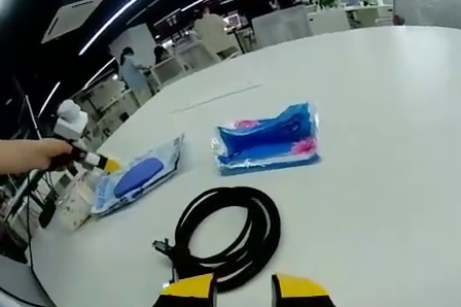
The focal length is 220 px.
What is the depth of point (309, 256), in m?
0.154
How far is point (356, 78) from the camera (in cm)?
34.1
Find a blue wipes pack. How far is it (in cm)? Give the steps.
Pixel: (250, 145)
Edge pixels: (212, 146), (316, 132)
Size in the image = √((316 − 212)² + (146 − 132)²) = 105 px
Physical size ≈ 13.6 cm
Distance = focal length × physical size ÷ size in the image = 220 × 13.6 ÷ 105 = 28.5 cm
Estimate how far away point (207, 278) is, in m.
0.098
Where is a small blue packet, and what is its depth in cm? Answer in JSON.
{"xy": [119, 189], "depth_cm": 35.3}
